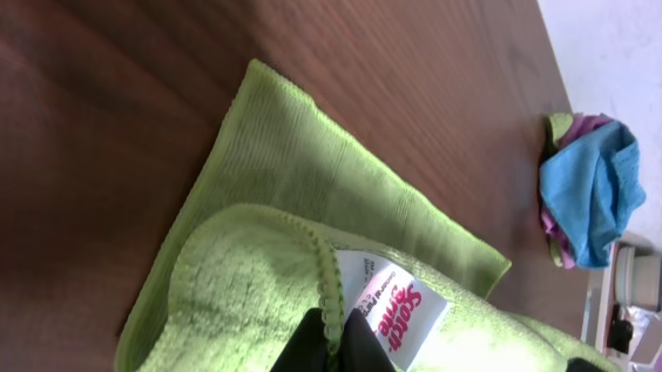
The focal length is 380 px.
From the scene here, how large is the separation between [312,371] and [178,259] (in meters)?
0.089

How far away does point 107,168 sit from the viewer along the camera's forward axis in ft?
0.399

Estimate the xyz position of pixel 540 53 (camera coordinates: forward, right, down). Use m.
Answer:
(0.464, 0.256, -0.162)

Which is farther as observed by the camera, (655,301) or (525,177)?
(655,301)

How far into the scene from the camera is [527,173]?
454 mm

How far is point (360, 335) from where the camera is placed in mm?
76

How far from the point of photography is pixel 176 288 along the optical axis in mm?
132

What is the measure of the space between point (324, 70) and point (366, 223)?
0.090m

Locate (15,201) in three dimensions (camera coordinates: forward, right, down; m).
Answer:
(0.105, -0.088, 0.004)

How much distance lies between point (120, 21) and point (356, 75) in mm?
120

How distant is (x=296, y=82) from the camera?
0.179 m

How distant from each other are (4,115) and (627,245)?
4.835ft

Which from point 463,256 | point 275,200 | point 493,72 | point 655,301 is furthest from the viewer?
point 655,301

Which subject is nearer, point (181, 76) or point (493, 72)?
point (181, 76)

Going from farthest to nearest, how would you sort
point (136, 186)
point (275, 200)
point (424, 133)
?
point (424, 133)
point (275, 200)
point (136, 186)

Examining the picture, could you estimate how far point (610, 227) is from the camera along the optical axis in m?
0.454

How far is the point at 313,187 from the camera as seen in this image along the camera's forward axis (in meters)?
0.191

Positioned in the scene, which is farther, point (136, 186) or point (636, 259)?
point (636, 259)

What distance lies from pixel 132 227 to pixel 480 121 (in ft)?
0.989

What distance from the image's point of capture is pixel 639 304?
1113 millimetres

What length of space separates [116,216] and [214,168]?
0.039 m

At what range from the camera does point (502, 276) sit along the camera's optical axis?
1.347 feet

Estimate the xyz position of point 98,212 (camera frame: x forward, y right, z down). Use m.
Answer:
(0.120, -0.074, 0.009)
